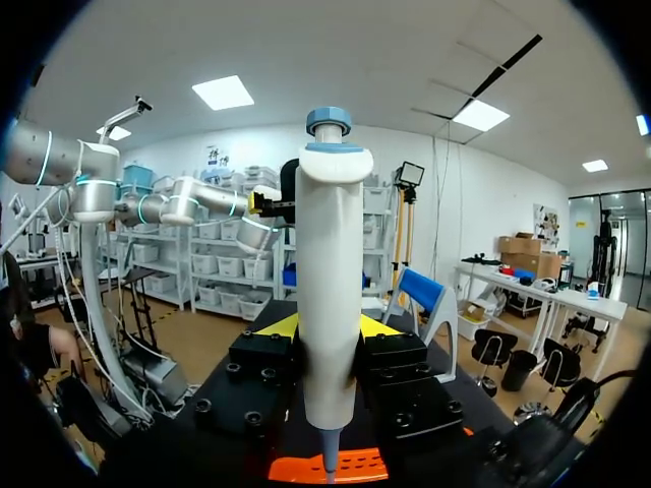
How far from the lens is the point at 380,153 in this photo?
106.97 inches

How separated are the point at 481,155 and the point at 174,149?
5164 mm

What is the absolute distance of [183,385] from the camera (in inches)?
33.40

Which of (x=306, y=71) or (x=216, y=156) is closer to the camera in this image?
(x=306, y=71)

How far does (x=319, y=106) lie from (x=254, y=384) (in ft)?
9.054

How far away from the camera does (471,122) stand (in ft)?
6.640

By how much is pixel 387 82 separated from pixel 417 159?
1302 mm

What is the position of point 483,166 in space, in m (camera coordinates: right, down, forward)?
(2.541, -1.187, 2.736)

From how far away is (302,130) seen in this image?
2.712 m

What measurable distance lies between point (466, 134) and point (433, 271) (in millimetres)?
2091

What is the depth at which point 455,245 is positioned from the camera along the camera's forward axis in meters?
2.756

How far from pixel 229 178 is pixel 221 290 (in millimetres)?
1336

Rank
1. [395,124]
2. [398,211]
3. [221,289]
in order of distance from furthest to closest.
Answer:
[395,124] → [221,289] → [398,211]

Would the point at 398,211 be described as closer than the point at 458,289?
Yes

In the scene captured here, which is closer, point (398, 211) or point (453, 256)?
point (398, 211)

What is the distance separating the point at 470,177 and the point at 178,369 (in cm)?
402.1

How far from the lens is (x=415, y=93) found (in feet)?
5.829

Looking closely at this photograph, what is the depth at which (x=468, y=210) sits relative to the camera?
9.010 ft

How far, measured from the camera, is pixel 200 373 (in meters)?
1.186

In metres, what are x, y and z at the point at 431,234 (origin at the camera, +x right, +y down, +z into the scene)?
(1.407, -0.051, 2.736)

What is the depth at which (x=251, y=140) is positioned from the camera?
271.6cm

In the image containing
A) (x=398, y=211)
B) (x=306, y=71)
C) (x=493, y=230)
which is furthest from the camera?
(x=493, y=230)

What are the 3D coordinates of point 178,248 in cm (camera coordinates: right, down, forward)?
(-186.3, 13.0, 216.6)
